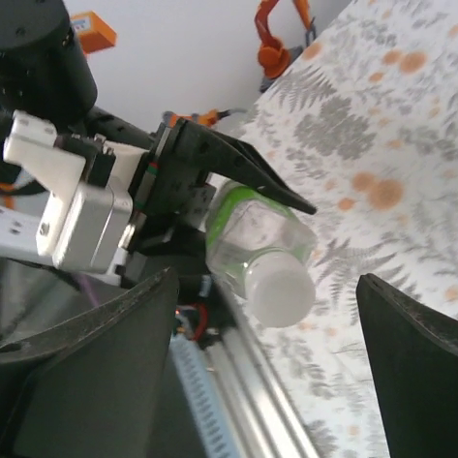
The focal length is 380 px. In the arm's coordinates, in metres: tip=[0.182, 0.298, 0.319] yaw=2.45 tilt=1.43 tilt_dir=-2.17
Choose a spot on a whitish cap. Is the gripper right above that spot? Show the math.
Whitish cap: pixel (281, 290)
Where the gripper would land: (315, 309)
Offset right in the picture ≈ -0.011 m
Offset up in the picture ≈ 0.007 m
Picture right, in the arm's axes = (cos(yaw), sin(yaw)) = (cos(2.45), sin(2.45)) = (-0.770, 0.638)
Picture up, in the arm's axes = (-sin(yaw), cos(yaw)) = (-0.638, -0.770)
Move = offset right × picture right + offset up × picture up = -0.011 × (-0.770, 0.638) + 0.007 × (-0.638, -0.770) = (0.004, -0.012) m
Goal = tip + move = (0.182, 0.298) + (0.004, -0.012) = (0.186, 0.286) m
Length of the move = √(0.004² + (-0.012)²) = 0.013 m
Lined up (within 0.02 m)? 0.013 < 0.02, so yes
